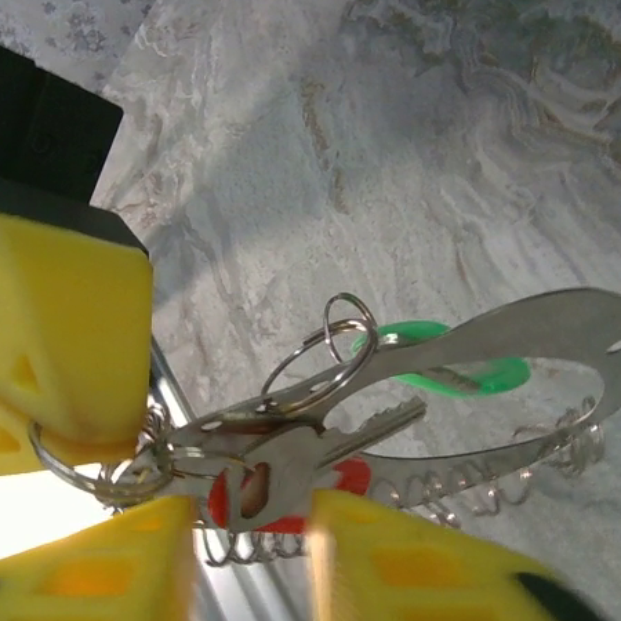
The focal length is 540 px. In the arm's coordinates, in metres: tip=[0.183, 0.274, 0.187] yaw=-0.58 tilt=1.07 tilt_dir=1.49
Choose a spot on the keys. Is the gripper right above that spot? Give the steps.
Keys: at (280, 465)
Going straight down, the gripper lands at: (546, 536)
Gap right in the picture ≈ -0.007 m
Gap up in the picture ≈ 0.012 m
Picture right, in the arm's axes = (cos(yaw), sin(yaw)) = (cos(-0.58), sin(-0.58)) = (0.836, -0.548)
Picture up, in the arm's axes = (-sin(yaw), cos(yaw)) = (0.548, 0.836)
Move = gap right * picture right + gap up * picture up = -0.007 * (0.836, -0.548) + 0.012 * (0.548, 0.836) = (0.001, 0.014) m
Goal = tip + move = (0.183, 0.274) + (0.001, 0.014) = (0.184, 0.288) m
Length of the move = sqrt(0.001^2 + 0.014^2) = 0.014 m
Lined up (within 0.02 m)? 0.014 < 0.02, so yes
